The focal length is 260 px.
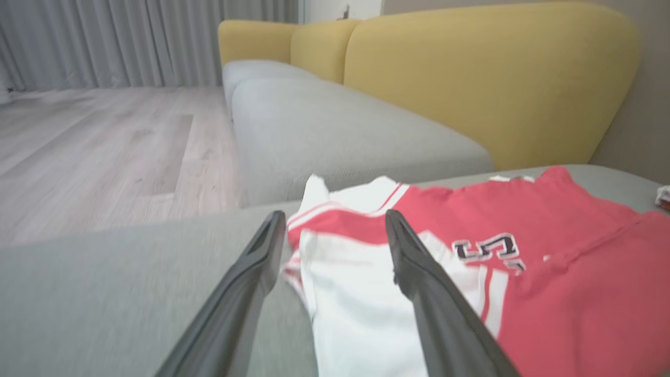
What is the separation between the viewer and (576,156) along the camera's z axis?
0.63 meters

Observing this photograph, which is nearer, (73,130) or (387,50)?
(387,50)

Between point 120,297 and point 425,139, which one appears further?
point 425,139

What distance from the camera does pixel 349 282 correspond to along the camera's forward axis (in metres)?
0.17

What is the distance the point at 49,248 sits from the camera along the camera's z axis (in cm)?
21.7

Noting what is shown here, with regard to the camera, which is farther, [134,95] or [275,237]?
[134,95]

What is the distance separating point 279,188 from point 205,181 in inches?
29.56

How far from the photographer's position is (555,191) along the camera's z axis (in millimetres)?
320

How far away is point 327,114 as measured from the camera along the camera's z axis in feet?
2.19

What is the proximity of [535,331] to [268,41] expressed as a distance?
2.71 meters

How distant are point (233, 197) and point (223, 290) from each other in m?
0.97

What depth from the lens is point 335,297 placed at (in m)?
0.17

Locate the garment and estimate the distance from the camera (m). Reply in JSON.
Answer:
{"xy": [576, 261], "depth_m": 0.202}

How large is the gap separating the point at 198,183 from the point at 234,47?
5.931 feet

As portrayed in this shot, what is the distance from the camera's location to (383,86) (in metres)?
1.09

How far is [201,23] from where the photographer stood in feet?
8.95

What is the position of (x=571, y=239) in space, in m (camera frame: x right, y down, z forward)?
(0.227, 0.038, 0.236)

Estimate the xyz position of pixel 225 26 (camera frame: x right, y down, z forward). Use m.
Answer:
(-0.956, -1.516, 2.193)
